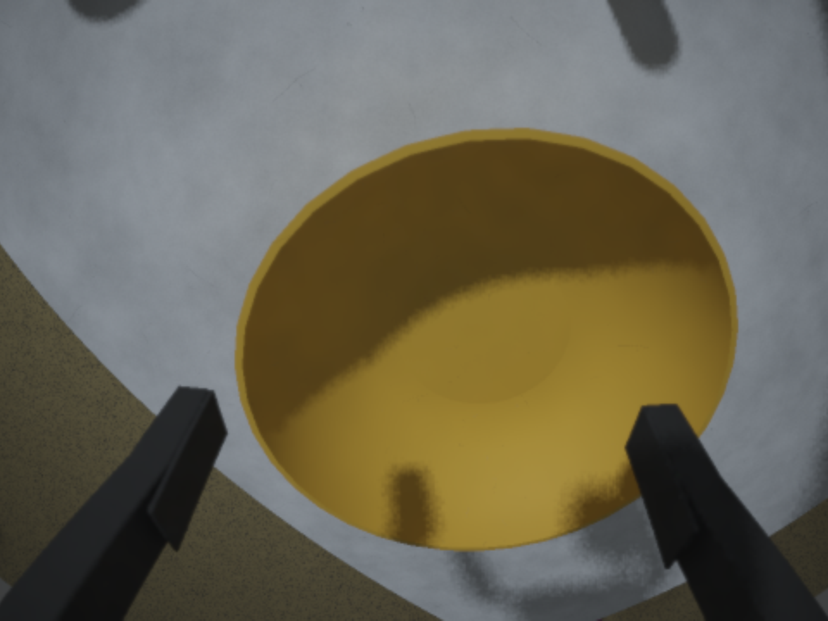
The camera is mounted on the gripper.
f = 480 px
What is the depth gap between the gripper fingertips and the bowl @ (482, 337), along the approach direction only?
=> 95 mm
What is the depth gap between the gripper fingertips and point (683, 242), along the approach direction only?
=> 65 mm
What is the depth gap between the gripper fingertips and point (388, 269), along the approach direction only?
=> 93 mm
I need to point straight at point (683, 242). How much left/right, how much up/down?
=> right: 87 mm, up: 19 mm
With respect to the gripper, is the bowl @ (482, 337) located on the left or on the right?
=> right
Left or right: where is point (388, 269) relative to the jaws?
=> left
